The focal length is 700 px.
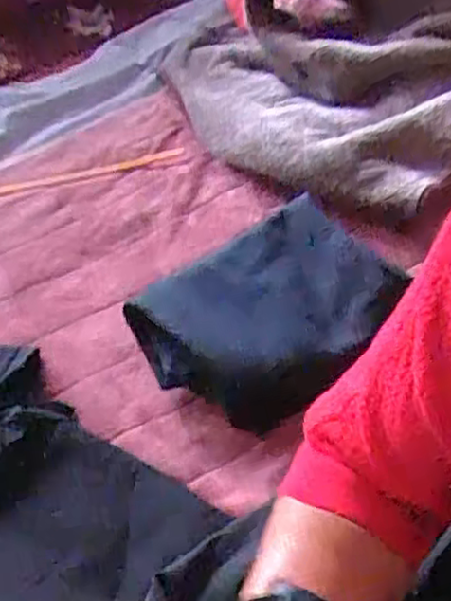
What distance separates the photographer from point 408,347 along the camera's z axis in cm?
30.8

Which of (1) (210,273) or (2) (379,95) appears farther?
(2) (379,95)

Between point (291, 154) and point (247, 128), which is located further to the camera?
point (247, 128)

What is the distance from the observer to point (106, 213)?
3.591 ft

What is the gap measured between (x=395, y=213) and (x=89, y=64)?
721 millimetres

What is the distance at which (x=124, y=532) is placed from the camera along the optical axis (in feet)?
2.243

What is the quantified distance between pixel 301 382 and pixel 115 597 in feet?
1.031

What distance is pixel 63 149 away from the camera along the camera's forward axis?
1.193 m

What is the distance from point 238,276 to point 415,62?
486mm

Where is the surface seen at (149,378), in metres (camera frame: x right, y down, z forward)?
(-0.092, 0.096, 0.856)

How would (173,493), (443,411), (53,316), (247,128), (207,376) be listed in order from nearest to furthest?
(443,411) → (173,493) → (207,376) → (53,316) → (247,128)

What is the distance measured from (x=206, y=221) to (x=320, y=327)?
0.304 metres

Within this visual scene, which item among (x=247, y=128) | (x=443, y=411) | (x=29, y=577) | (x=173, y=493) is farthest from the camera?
(x=247, y=128)

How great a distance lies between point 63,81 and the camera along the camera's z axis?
1.331 metres

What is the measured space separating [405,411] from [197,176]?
83.9 centimetres

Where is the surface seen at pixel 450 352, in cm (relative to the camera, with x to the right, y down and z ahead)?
(9.2, 2.1, 28.2)

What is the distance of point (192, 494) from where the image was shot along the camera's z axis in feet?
2.396

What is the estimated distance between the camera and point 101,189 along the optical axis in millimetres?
1146

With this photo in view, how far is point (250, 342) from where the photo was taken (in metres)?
0.837

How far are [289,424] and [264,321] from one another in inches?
5.66

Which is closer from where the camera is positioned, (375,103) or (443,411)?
(443,411)

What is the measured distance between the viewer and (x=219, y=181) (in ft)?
3.584

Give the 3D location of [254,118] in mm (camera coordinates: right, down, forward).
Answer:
(44, -261, 1070)
